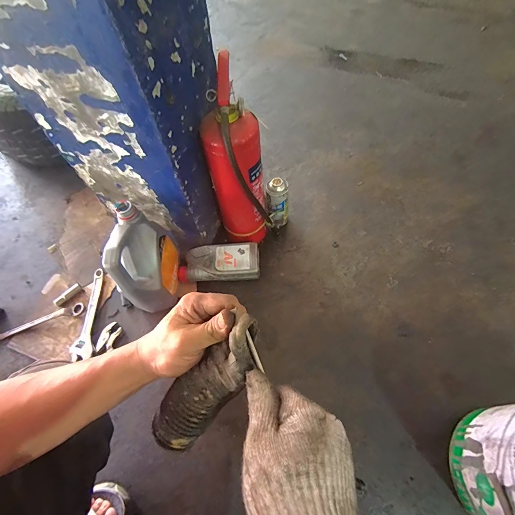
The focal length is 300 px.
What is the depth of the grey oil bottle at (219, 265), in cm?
86.2
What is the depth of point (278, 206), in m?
0.860
